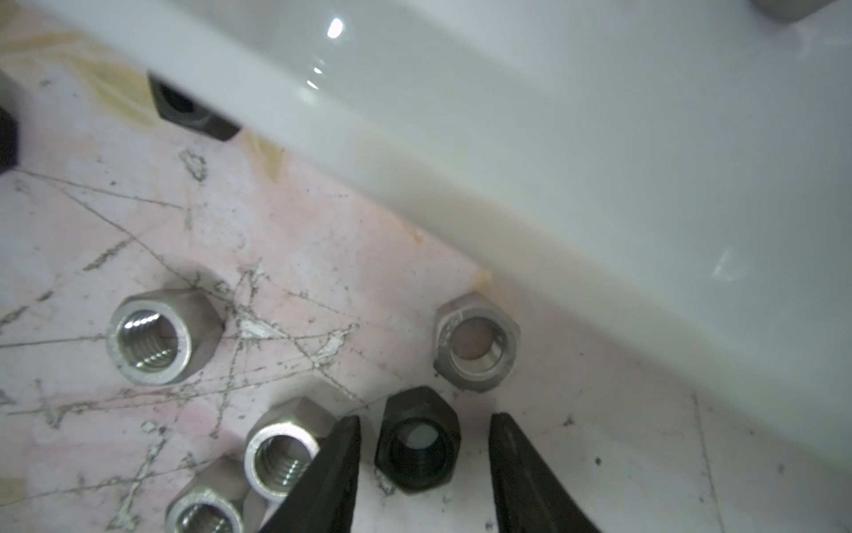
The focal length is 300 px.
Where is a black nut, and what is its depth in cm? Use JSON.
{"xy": [421, 450], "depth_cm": 9.6}
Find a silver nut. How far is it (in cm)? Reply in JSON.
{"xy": [477, 336], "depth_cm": 9.4}
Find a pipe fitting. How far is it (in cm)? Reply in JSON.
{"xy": [288, 434], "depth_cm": 8.6}
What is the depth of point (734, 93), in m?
0.090
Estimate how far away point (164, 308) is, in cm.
8.1
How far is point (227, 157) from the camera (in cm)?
9.0
